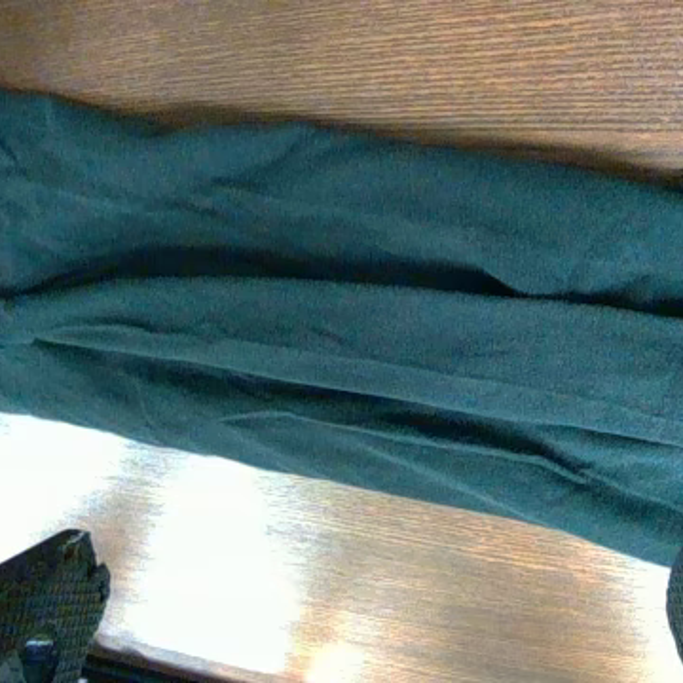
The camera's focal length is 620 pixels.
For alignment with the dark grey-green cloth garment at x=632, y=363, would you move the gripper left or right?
Right.
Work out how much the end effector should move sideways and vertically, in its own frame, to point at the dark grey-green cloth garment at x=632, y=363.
9.9 cm to the right / 4.1 cm down.
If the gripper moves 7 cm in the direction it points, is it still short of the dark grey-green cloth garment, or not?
Yes.
